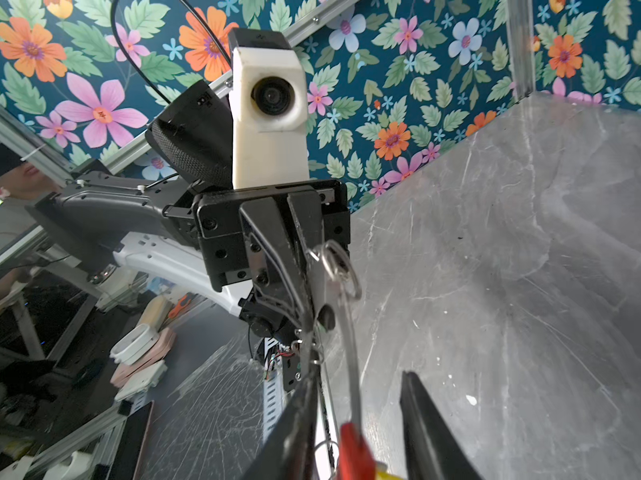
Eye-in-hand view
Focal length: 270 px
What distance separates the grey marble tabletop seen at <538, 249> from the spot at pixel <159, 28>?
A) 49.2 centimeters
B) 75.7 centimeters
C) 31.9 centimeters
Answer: B
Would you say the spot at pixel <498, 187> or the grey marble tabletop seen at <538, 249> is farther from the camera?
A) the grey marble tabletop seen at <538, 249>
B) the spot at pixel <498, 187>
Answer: B
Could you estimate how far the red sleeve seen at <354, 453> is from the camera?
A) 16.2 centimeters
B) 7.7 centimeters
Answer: B
